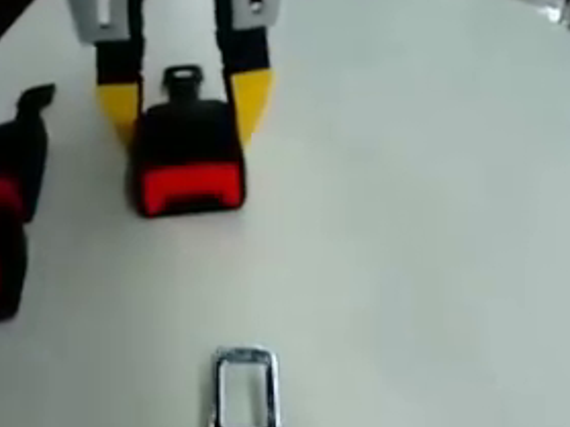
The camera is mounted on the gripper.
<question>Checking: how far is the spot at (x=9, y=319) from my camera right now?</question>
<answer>Approx. 148 millimeters.</answer>
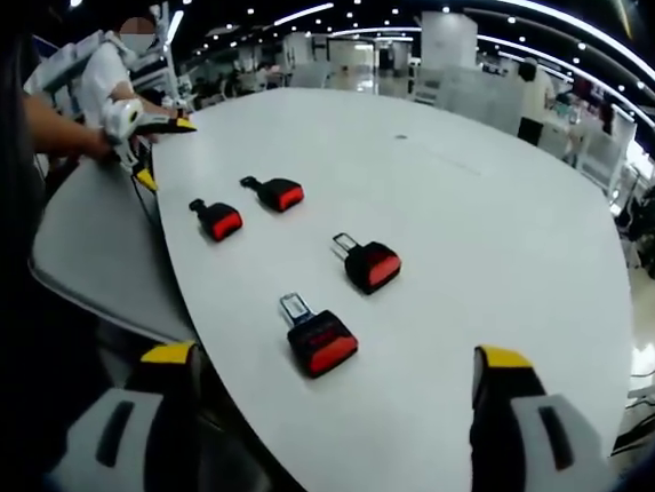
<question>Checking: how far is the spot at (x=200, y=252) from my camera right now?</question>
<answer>Approx. 310 millimeters.</answer>
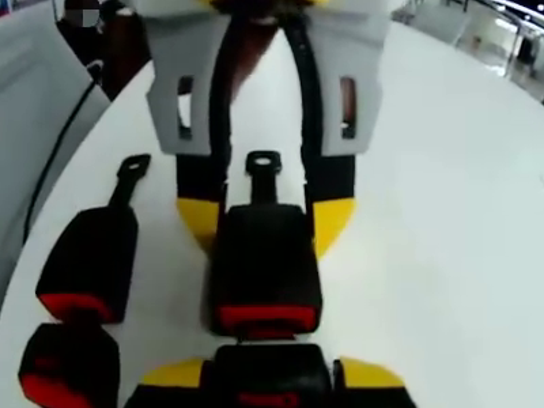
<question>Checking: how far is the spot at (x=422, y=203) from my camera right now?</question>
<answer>Approx. 211 millimeters.</answer>
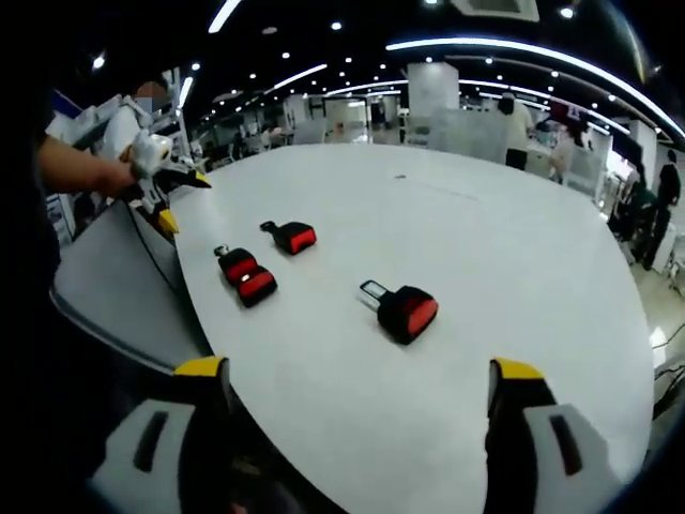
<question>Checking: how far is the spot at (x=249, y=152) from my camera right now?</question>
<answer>Approx. 4753 millimeters.</answer>
